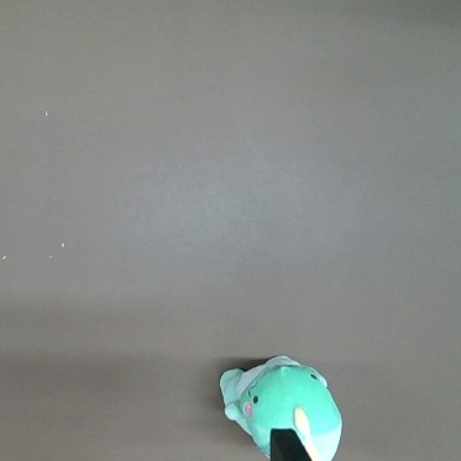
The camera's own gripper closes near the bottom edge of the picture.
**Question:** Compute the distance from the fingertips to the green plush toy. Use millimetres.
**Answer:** 369 millimeters.

